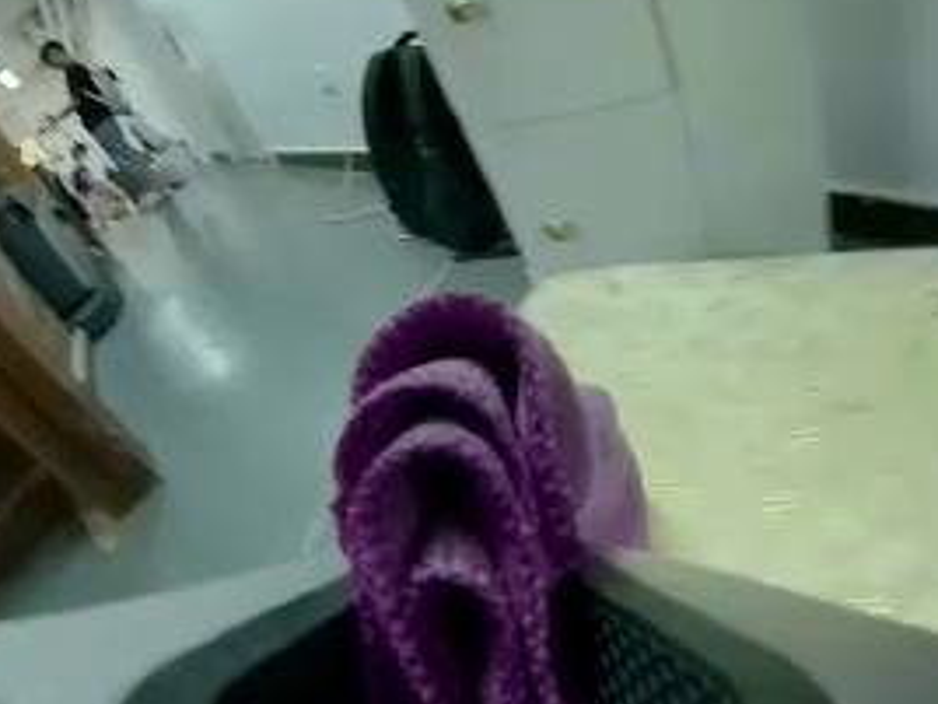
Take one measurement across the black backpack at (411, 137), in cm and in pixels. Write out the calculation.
Actual size: about 51.9 cm
Opposite edges: (374, 58), (467, 254)
Apparent size = sqrt((467 - 374)^2 + (254 - 58)^2) = 217 px
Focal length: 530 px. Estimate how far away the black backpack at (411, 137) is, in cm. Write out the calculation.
Depth = focal length * actual size / apparent size = 530 * 51.9 / 217 = 126.8 cm
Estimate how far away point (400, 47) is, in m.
1.137
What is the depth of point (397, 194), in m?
1.387
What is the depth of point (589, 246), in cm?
51.6
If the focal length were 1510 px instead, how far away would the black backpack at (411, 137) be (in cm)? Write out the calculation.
Depth = focal length * actual size / apparent size = 1510 * 51.9 / 217 = 361.1 cm
